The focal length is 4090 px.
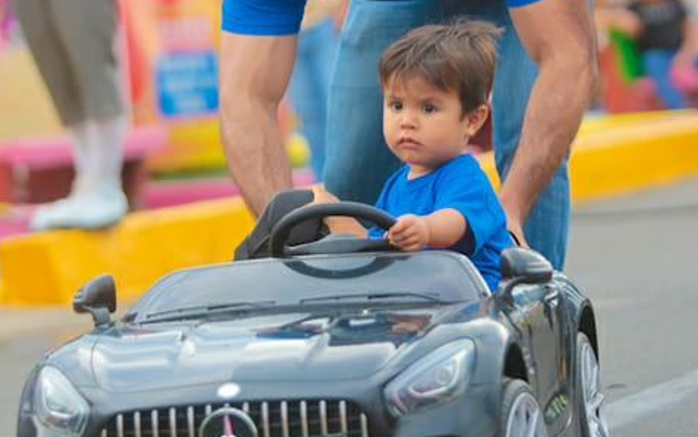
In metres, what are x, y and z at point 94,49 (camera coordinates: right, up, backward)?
(-1.14, 0.76, -18.36)

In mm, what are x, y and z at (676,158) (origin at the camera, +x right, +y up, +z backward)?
(2467, 453, -30752)

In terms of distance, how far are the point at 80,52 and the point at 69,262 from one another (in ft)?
3.34

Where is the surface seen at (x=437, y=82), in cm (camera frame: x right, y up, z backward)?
(21, 32, -953)

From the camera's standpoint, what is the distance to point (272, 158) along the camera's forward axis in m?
10.7

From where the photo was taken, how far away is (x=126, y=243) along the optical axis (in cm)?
1927

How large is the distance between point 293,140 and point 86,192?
15436 mm

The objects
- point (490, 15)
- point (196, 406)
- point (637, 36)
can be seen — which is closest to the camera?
point (196, 406)

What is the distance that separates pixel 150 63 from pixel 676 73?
14023 mm

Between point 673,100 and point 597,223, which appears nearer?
point 597,223

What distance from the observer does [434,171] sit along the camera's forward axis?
9.69 meters

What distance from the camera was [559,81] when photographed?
10.5 m

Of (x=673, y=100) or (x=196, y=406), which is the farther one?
(x=673, y=100)

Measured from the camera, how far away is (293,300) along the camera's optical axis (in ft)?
28.8

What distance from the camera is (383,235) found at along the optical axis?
9.48 meters

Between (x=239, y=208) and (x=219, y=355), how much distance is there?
13208 millimetres

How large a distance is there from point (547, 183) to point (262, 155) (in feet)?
2.65

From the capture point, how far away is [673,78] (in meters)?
42.1

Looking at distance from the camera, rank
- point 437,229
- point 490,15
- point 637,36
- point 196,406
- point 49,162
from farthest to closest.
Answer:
point 637,36 → point 49,162 → point 490,15 → point 437,229 → point 196,406

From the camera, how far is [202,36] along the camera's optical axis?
3003 cm

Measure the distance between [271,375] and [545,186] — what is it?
305 cm

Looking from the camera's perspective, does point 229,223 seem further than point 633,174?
No

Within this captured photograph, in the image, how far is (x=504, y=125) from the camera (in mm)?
11360
